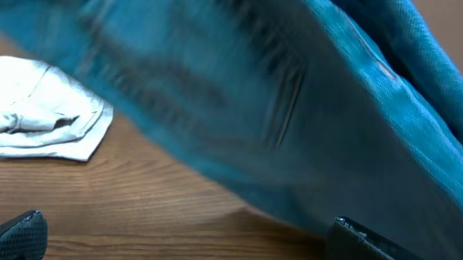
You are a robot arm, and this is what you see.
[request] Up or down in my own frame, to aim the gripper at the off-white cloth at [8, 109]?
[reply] Down.
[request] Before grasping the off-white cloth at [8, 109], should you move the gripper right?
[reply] No.
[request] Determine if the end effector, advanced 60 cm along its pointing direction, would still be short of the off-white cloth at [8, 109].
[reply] No.
